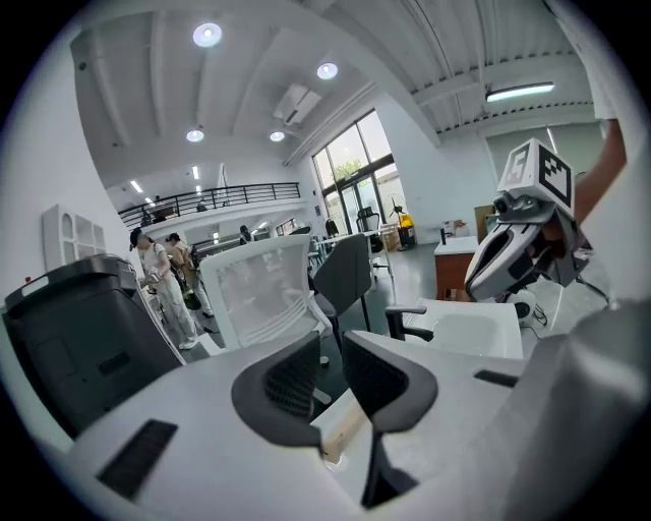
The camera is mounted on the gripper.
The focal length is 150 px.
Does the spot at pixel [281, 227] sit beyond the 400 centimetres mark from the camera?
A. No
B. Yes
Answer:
B
